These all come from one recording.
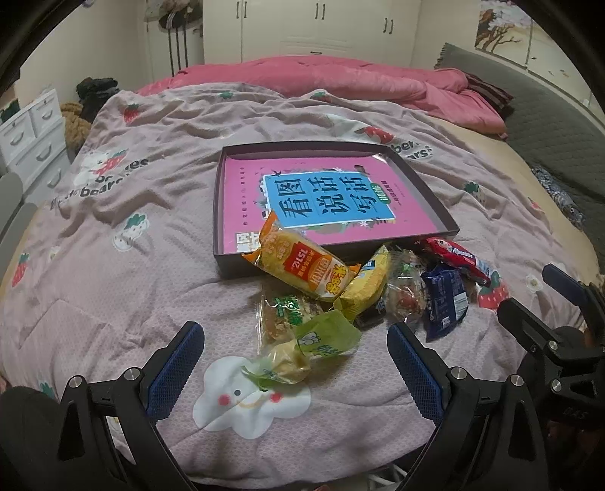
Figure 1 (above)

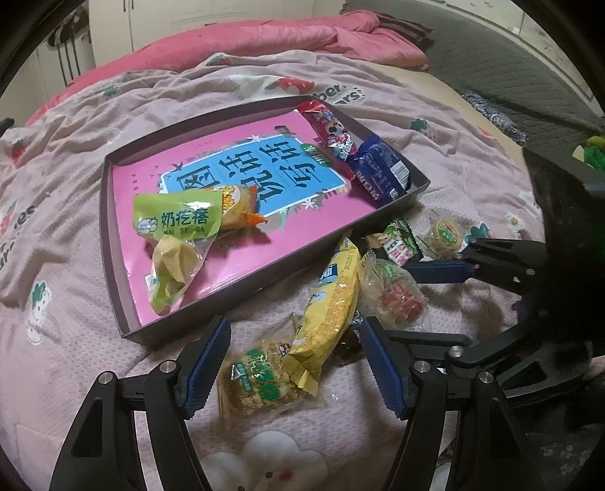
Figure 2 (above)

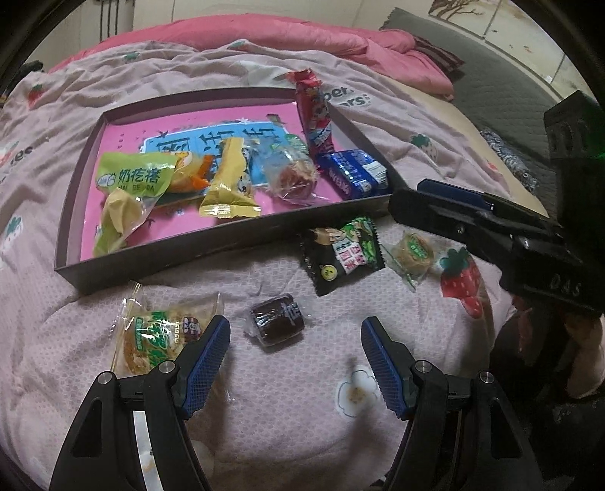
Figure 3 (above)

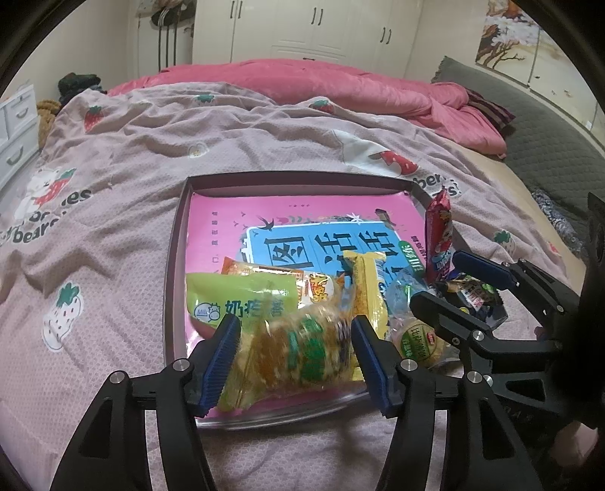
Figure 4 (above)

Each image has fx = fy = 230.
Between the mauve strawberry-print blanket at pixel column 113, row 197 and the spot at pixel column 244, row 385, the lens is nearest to the spot at pixel column 244, row 385.
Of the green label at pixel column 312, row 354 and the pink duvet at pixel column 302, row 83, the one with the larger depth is the pink duvet.
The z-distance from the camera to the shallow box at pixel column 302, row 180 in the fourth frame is two hundred sixty-one millimetres.
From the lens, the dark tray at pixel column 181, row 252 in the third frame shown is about one hundred thirty-four millimetres away.
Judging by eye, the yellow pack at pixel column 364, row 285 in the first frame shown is one hundred ninety-three millimetres from the camera.
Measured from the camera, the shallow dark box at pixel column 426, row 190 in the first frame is three hundred twelve millimetres away.
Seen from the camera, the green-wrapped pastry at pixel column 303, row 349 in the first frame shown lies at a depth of one hundred fifty-four millimetres.
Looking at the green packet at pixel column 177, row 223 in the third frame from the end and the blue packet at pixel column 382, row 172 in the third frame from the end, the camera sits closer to the green packet.
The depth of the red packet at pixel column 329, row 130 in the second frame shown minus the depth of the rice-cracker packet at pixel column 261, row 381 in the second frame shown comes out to one hundred four millimetres.
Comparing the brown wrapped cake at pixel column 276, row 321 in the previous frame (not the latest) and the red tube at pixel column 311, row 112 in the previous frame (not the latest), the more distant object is the red tube.
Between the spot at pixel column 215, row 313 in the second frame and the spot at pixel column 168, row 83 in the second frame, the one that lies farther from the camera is the spot at pixel column 168, row 83 in the second frame.
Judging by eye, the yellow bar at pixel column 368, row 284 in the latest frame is one hundred sixty-nine millimetres from the camera.
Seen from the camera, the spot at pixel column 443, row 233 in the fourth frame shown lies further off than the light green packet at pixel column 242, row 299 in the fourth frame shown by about forty-one millimetres.
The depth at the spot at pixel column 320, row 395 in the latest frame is one hundred twenty-nine millimetres.
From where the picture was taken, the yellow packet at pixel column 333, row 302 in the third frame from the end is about one hundred thirty-six millimetres away.
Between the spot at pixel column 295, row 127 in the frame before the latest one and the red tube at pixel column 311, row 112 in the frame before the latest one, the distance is seventy-seven millimetres.
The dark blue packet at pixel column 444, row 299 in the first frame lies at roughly one hundred ninety-four millimetres from the camera.
